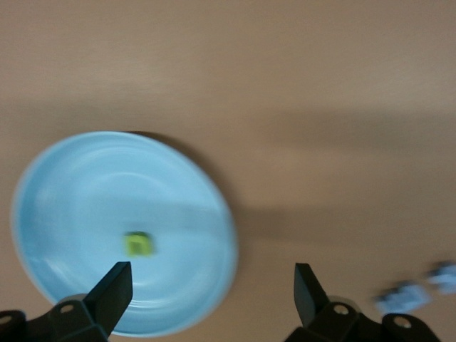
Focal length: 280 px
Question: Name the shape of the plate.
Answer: Round

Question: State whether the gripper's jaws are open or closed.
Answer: The gripper's jaws are open, with a wide gap between them.

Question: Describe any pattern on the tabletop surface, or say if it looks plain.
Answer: Plain, with soft shadows

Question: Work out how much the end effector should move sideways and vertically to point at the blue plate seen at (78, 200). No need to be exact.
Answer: 13 centimeters to the left, 3 centimeters up

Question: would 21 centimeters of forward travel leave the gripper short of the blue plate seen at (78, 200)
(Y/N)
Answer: N

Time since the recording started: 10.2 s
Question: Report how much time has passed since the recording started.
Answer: 10.2 s

